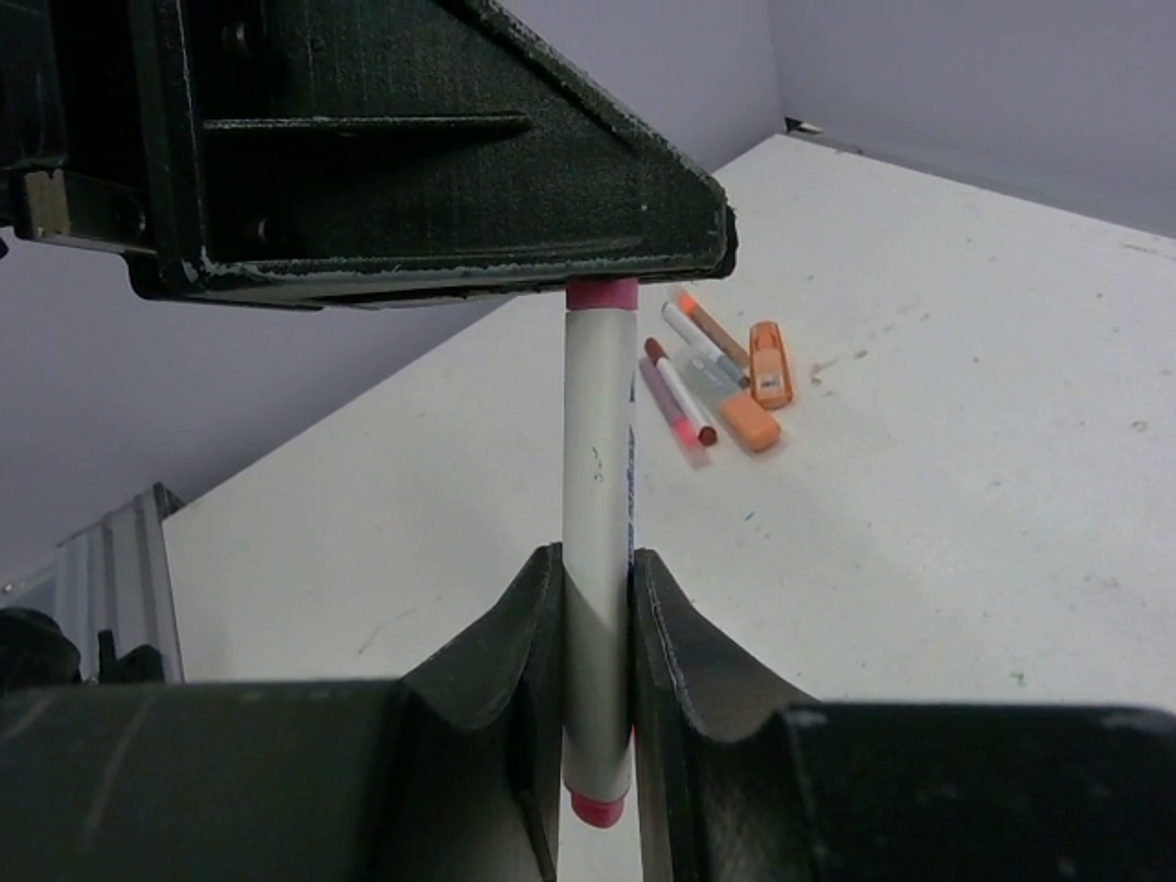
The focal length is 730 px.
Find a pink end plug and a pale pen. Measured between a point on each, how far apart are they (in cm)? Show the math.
Pink end plug: pixel (592, 809), depth ~ 12.4 cm
Pale pen: pixel (598, 423), depth ~ 12.0 cm
Gap across the image ~ 6.6 cm
Depth gap = 12.4 - 12.0 = 0.4 cm
Straight-line distance = sqrt(gap across the image**2 + depth gap**2) = sqrt(6.6**2 + 0.4**2) = 6.6 cm
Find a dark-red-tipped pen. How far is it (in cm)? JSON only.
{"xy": [686, 397], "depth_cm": 49.8}
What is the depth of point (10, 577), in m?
0.606
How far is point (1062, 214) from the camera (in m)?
0.523
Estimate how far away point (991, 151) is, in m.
0.596
